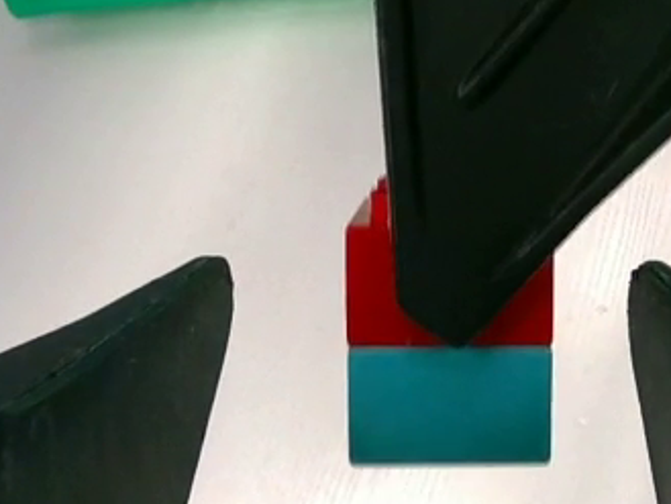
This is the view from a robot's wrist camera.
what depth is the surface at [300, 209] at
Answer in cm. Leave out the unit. 44.3
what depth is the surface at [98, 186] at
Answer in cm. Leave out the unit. 49.2
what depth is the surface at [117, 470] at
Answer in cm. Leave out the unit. 10.7
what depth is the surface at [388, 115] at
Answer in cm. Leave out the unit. 10.4
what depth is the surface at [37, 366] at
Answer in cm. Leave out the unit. 9.9
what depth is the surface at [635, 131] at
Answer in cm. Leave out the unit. 10.0
